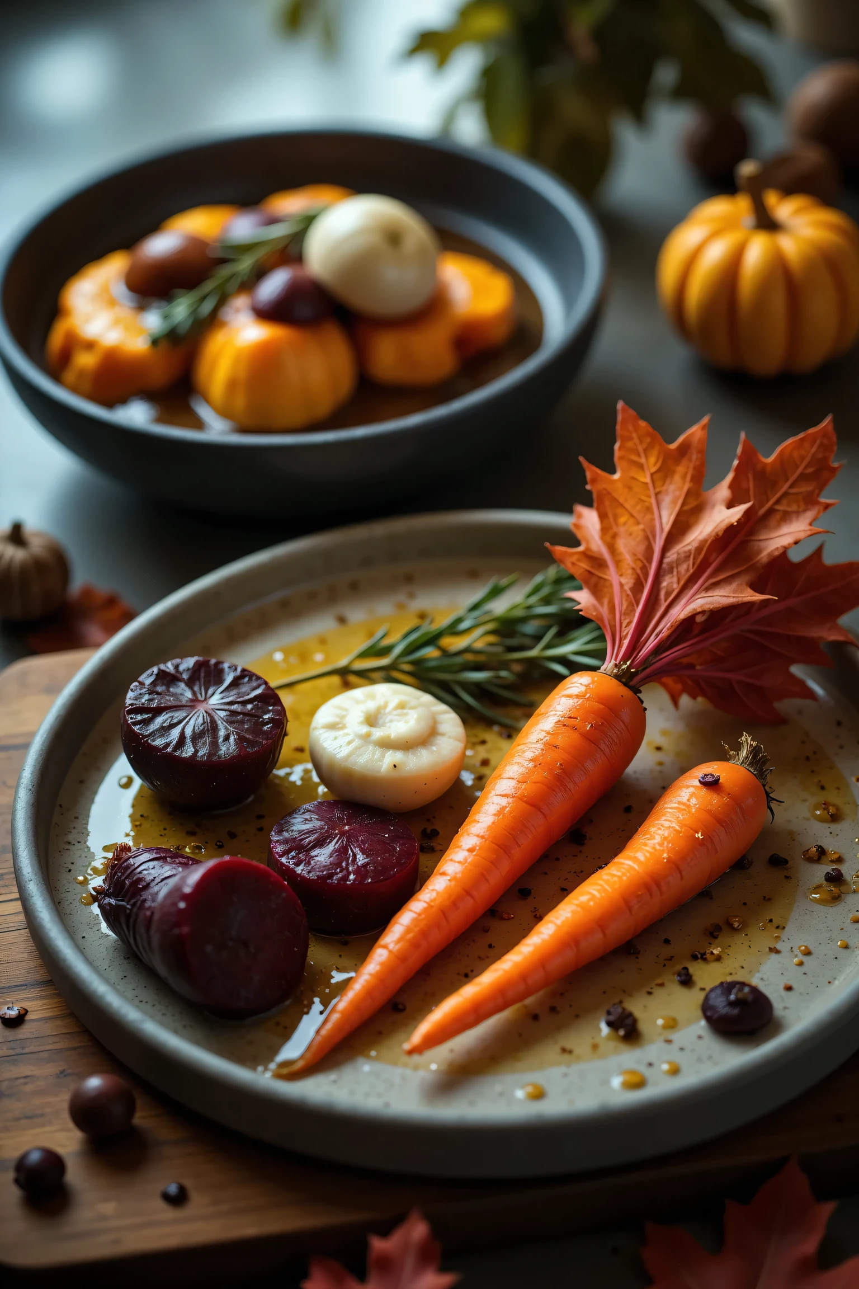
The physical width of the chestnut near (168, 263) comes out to 0.032 meters.
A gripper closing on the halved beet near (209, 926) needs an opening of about 0.038 meters.
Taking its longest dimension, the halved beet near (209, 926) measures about 0.056 meters.
